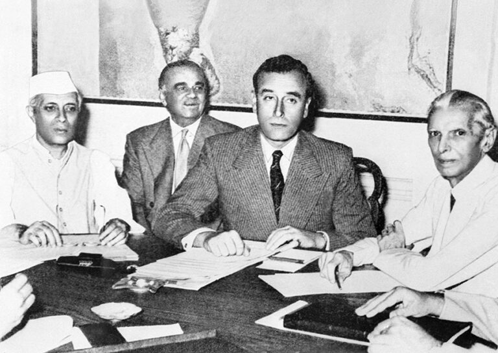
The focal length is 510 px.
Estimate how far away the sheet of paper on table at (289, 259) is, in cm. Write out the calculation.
Edge pixels: (256, 267), (323, 253)
Actual size ≈ 19.5 cm
Apparent size = √((323 - 256)² + (267 - 253)²) = 68 px
Distance from the camera = focal length × actual size / apparent size = 510 × 19.5 / 68 = 146.2 cm
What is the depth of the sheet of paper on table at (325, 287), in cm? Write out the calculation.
Edge pixels: (270, 286), (397, 281)
Actual size ≈ 31.4 cm
Apparent size = √((397 - 270)² + (286 - 281)²) = 127 px
Distance from the camera = focal length × actual size / apparent size = 510 × 31.4 / 127 = 126.1 cm
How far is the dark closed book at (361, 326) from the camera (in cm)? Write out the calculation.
Edge pixels: (291, 312), (456, 338)
Actual size ≈ 31.1 cm
Apparent size = √((456 - 291)² + (338 - 312)²) = 167 px
Distance from the camera = focal length × actual size / apparent size = 510 × 31.1 / 167 = 95.0 cm
